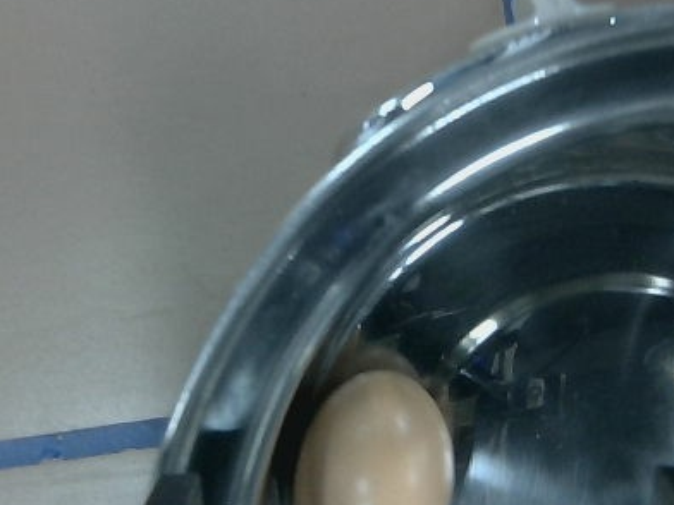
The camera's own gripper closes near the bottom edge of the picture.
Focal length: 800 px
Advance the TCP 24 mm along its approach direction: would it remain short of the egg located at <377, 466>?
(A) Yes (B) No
(A)
